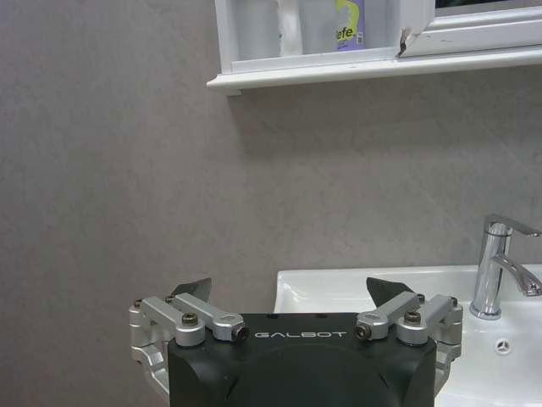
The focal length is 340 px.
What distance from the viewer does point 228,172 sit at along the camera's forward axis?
2.250 feet

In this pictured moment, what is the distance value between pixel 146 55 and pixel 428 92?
54.3cm

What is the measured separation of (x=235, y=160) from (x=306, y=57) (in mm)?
245

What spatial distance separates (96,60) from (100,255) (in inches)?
16.59

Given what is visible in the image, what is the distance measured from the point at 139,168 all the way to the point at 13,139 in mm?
292

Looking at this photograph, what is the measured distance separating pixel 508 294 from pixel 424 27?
1.735 ft

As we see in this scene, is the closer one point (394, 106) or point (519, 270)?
point (519, 270)

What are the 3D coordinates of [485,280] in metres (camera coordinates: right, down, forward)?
(0.387, 0.132, 0.601)

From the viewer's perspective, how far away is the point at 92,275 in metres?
0.784

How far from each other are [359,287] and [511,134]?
0.403 metres

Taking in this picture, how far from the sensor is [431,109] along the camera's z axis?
616 millimetres

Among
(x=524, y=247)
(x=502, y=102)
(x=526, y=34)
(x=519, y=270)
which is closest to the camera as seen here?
(x=526, y=34)

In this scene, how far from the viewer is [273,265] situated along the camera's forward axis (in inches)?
28.54

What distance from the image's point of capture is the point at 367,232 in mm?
685

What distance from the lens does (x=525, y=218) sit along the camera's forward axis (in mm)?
646

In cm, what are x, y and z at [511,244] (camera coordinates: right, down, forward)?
(47.9, 7.4, 66.2)

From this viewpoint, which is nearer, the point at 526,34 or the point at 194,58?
the point at 526,34

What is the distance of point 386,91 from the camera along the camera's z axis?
0.616 metres

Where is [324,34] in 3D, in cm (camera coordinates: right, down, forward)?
(9.5, -31.4, 60.1)

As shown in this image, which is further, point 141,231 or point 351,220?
point 141,231

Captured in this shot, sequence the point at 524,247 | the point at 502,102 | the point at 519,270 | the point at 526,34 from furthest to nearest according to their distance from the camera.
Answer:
the point at 524,247, the point at 502,102, the point at 519,270, the point at 526,34

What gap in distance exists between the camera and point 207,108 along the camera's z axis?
660 mm

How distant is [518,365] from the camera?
22.51 inches
